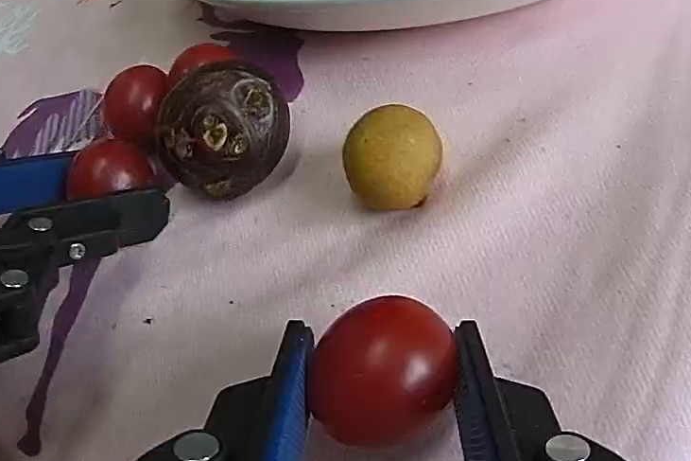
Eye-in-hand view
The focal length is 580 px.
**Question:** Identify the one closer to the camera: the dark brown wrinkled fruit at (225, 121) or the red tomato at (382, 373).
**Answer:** The red tomato.

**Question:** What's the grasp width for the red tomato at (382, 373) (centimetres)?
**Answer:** 3.1 cm.

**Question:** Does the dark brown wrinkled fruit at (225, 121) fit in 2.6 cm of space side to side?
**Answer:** No.

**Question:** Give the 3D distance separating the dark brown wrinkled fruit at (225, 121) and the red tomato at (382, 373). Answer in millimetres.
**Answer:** 93 mm.

